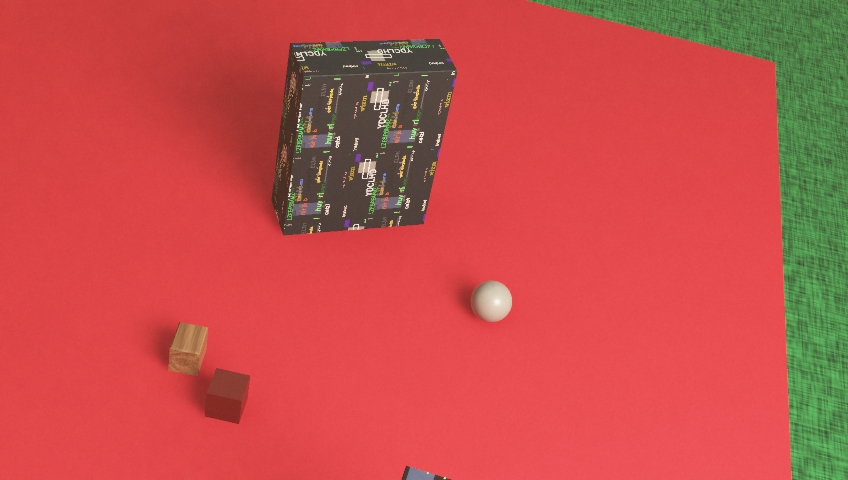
Quick one: depth of the box at (360, 133)? around 1.3 m
What's the distance between the ball at (491, 301) and the cube at (227, 395)? around 0.3 m
The block at (188, 349) further away than the spot at pixel (293, 234)? True or false? false
